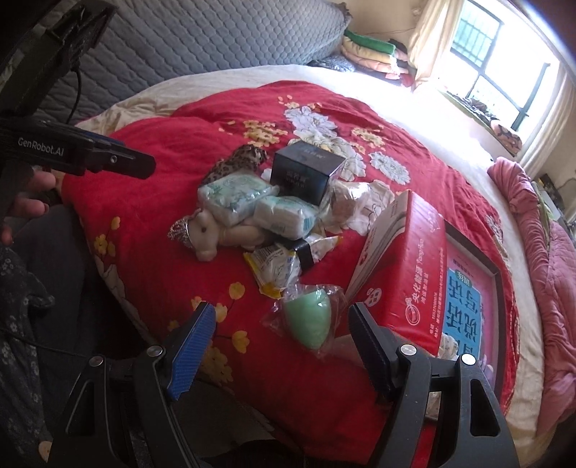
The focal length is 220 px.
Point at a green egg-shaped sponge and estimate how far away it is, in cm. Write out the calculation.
Pixel: (309, 312)
Opposite edges: (290, 329), (331, 314)
Span in pixels = sqrt((331 - 290)^2 + (329 - 314)^2) = 44 px
Actual span ≈ 3.7 cm
Distance from the camera = focal length * actual span / span in pixels = 220 * 3.7 / 44 = 18.5 cm
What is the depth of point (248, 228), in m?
0.218
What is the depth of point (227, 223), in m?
0.210
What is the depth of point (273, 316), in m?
0.199
